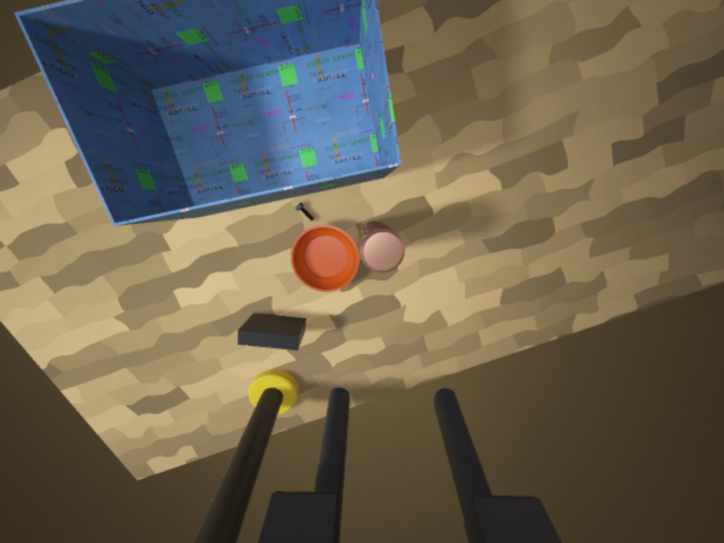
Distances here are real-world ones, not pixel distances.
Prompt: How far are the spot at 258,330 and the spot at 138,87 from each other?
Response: Approximately 36 cm

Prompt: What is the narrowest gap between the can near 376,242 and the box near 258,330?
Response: Approximately 16 cm

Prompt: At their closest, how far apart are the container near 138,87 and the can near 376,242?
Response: Approximately 6 cm

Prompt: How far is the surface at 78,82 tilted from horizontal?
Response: Approximately 90°

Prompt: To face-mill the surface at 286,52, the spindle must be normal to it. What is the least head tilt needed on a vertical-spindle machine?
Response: Approximately 89°

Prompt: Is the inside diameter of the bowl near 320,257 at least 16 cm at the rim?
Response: No

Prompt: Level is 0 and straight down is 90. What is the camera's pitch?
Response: Approximately 75°

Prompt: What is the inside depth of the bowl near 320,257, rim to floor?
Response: Approximately 2 cm

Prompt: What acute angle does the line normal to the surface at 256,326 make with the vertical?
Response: Approximately 89°

